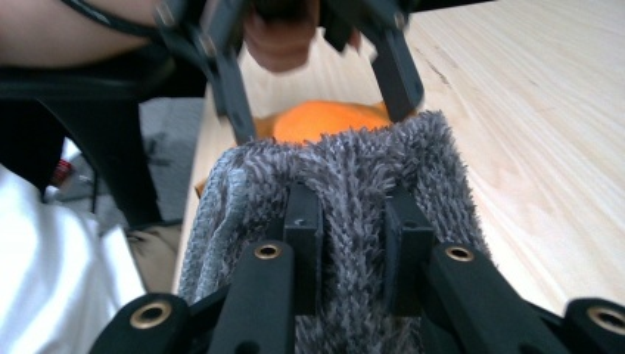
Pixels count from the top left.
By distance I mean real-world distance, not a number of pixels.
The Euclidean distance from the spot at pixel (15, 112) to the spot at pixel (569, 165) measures 122 centimeters.
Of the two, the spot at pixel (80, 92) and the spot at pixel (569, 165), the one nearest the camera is the spot at pixel (569, 165).
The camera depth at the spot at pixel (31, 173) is 89 centimeters.
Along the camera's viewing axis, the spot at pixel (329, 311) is 8 centimeters out.
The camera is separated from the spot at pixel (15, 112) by 89 centimeters.
